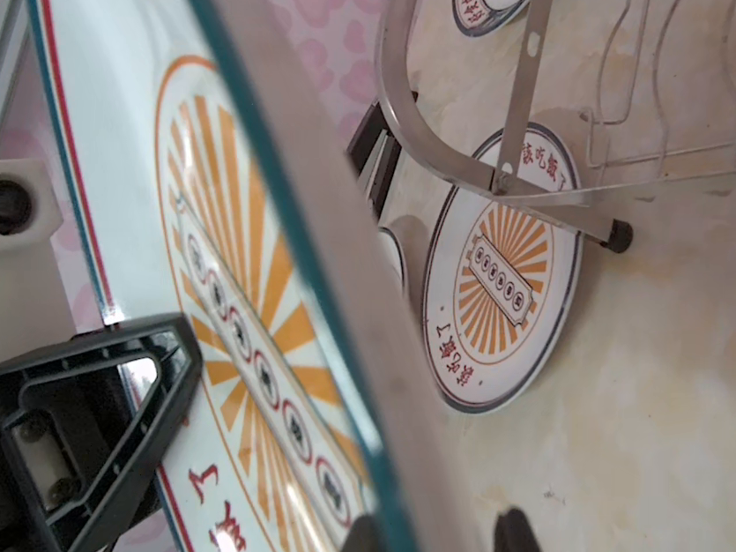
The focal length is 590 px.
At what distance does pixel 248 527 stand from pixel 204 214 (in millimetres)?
87

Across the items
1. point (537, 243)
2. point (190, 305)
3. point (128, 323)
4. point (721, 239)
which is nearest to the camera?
point (190, 305)

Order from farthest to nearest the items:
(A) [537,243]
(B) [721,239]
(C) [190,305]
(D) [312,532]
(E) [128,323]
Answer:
(A) [537,243], (B) [721,239], (E) [128,323], (C) [190,305], (D) [312,532]

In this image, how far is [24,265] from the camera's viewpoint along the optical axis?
0.240m

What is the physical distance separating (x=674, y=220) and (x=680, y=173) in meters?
0.022

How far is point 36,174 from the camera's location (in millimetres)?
239

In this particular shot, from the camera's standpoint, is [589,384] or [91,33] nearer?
[91,33]

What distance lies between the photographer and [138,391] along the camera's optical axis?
0.693 feet

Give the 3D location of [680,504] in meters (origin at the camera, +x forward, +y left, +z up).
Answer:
(0.239, -0.129, -0.087)

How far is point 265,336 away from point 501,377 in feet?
0.842

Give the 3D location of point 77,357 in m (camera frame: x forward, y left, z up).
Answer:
(0.209, 0.093, -0.023)

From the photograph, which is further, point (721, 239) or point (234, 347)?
point (721, 239)

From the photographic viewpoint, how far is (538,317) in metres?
0.341

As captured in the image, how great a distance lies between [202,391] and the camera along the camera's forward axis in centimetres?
18.4

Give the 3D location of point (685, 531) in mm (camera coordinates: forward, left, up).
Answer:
(235, -128, -95)

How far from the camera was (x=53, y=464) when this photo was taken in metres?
0.210

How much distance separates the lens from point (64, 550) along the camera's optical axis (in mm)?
210

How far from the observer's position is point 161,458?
208 millimetres

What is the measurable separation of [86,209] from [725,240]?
248 millimetres

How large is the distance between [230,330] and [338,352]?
0.289ft

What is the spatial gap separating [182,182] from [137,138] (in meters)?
0.024

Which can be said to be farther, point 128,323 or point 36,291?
point 36,291

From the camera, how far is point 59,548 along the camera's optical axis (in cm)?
20.9
